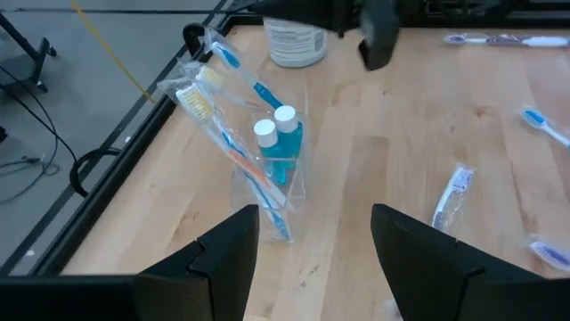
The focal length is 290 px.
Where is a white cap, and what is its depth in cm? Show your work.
Location: (264, 128)
Opposite edges: (263, 119), (267, 147)
Apparent size = √((267 − 263)² + (147 − 119)²) = 28 px
Actual size ≈ 2.9 cm
Depth = focal length × actual size ÷ apparent size = 290 × 2.9 ÷ 28 = 30.0 cm
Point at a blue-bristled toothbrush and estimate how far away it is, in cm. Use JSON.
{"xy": [533, 116], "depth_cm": 36.4}
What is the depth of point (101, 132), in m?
1.76
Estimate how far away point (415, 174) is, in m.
0.35
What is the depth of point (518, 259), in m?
0.27
